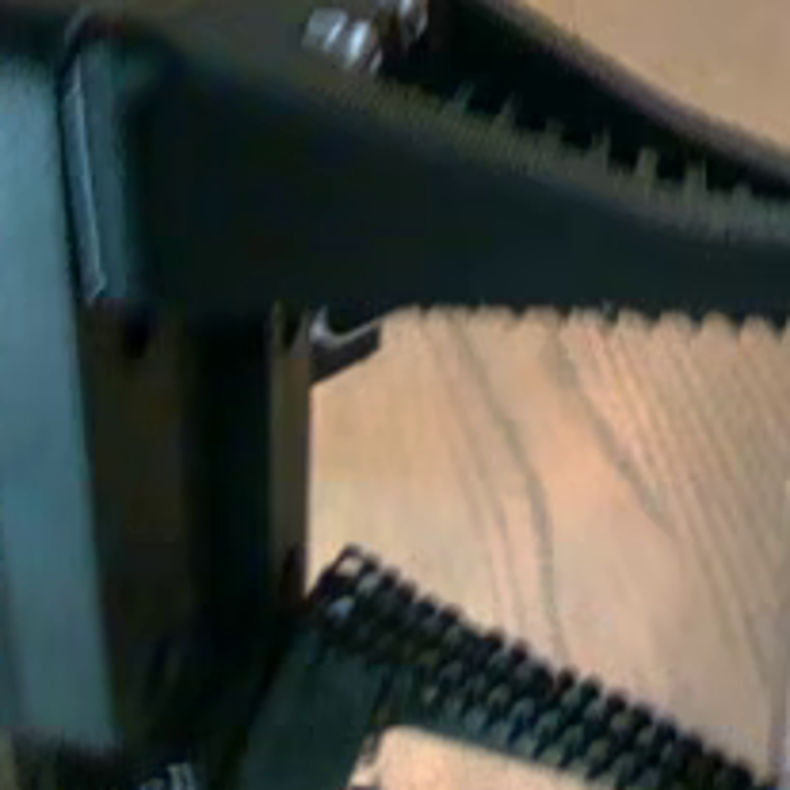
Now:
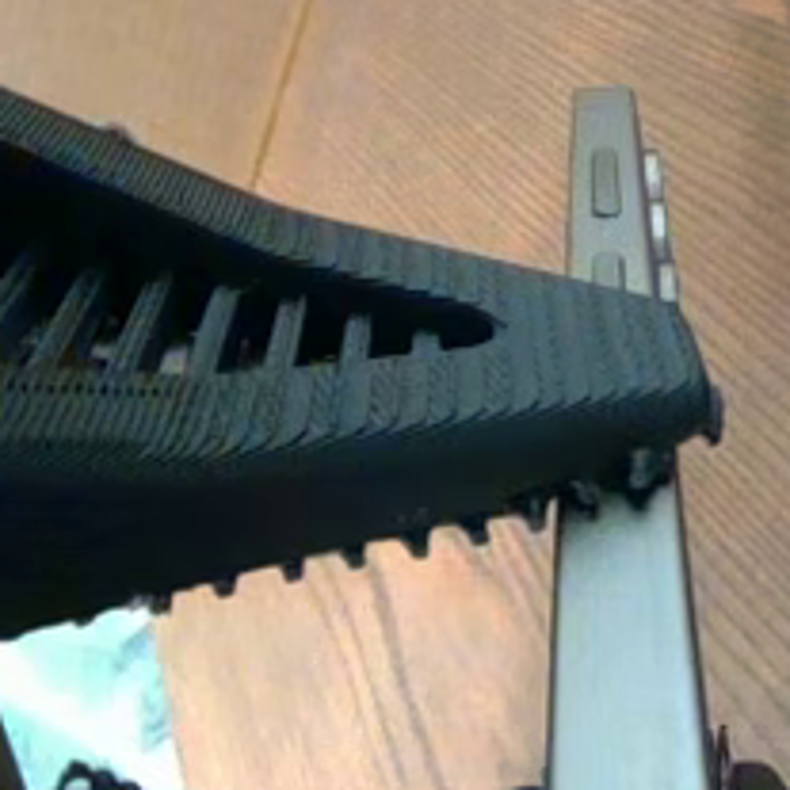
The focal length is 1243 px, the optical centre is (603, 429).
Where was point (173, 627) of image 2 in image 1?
[314, 497]
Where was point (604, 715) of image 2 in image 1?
moved
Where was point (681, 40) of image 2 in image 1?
out of view
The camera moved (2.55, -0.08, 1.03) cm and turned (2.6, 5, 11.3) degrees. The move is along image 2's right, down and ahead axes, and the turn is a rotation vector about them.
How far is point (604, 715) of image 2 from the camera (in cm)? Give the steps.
Same point in image 1: it moved, so can't triangulate
Estimated depth: about 7.9 cm
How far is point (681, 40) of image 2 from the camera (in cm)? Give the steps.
Same point in image 1: out of view, so can't triangulate
Estimated depth: about 34.4 cm
